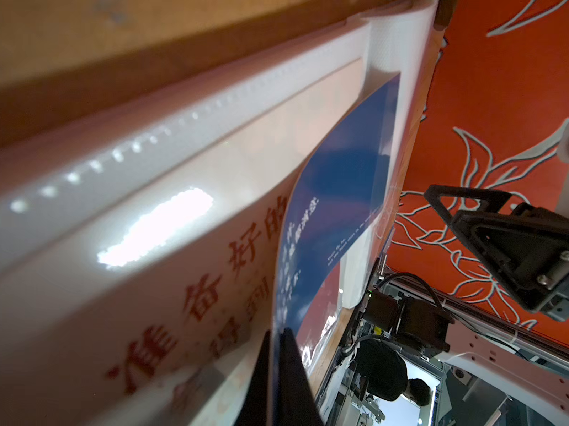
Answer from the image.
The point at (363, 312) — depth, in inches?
Roughly 19.6in.
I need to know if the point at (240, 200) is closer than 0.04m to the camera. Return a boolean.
false
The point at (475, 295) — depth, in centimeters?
Close to 72.3cm.
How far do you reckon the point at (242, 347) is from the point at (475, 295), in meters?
It comes to 0.875m.
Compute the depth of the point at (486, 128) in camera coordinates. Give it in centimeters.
Estimated at 50.1cm.
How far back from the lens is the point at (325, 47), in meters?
Its depth is about 0.070m.
